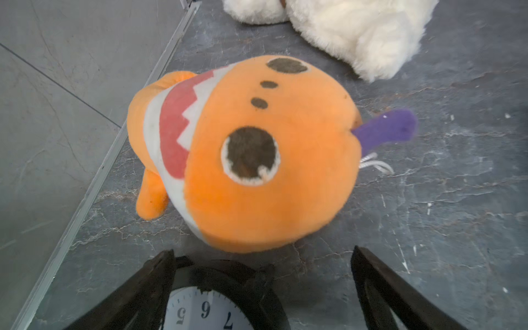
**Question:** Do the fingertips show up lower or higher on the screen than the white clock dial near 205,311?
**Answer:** higher

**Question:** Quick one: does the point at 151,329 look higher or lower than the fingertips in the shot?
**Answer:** lower

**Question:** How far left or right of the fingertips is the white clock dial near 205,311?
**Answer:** left by 3.2 centimeters

